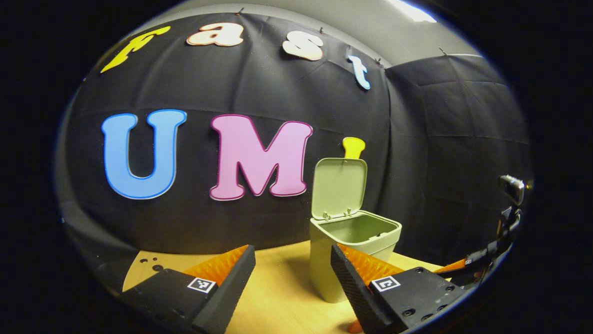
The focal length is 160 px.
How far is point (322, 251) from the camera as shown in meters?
0.337

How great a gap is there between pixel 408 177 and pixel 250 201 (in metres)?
0.887

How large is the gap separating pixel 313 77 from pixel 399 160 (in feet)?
2.391

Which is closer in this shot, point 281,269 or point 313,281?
point 313,281

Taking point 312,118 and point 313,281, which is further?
point 312,118

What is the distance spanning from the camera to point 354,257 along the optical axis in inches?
4.06

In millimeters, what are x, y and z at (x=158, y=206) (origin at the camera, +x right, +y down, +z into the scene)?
(-439, 133, 355)

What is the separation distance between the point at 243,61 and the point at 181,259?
2.943 ft

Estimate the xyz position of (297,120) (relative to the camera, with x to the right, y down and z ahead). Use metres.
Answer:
(0.004, -0.193, 0.564)

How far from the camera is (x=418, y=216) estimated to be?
701 mm

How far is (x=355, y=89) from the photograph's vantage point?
71.3cm

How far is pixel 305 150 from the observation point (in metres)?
0.595

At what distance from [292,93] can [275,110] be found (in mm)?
113

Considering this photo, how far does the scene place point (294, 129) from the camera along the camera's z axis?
0.558 m

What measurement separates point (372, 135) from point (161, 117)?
0.925 metres

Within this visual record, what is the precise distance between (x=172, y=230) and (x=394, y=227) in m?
0.699

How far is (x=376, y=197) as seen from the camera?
34.31 inches

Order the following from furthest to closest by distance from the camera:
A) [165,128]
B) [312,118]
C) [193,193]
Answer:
[312,118]
[193,193]
[165,128]

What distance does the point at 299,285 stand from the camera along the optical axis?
386mm

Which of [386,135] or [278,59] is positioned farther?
[386,135]

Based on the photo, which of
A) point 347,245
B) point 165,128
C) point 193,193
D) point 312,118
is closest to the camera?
point 347,245

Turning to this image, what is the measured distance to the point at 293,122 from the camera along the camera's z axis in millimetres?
556

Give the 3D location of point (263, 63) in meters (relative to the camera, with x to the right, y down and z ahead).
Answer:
(-0.114, -0.429, 0.462)
